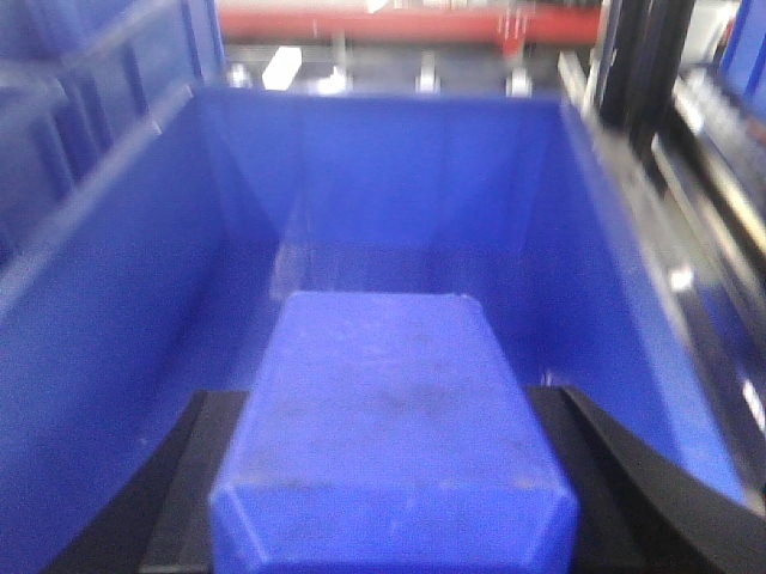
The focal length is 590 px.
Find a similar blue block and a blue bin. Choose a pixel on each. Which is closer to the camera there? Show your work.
Similar blue block: at (389, 451), depth: about 7.2 cm
Blue bin: at (243, 200), depth: about 60.3 cm
Compare the depths: 7.2 < 60.3
Closer to the camera: similar blue block
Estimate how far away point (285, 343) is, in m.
0.10
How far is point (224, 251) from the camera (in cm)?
60.3
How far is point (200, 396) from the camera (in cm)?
10.4
